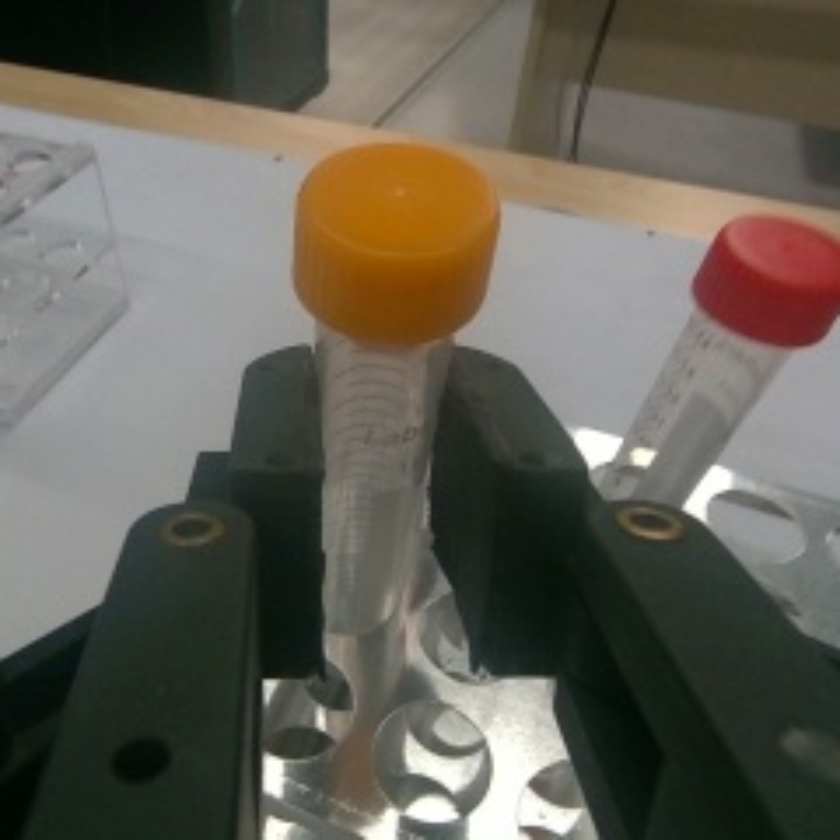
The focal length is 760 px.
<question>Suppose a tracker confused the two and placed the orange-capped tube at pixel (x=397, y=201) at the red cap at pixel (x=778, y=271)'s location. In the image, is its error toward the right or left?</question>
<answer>right</answer>
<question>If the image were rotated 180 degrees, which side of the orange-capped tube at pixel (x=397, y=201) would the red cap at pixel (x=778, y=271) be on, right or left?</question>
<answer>left</answer>
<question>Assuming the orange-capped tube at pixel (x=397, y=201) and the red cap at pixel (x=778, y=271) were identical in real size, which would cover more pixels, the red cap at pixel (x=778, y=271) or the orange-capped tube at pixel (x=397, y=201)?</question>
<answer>the orange-capped tube</answer>
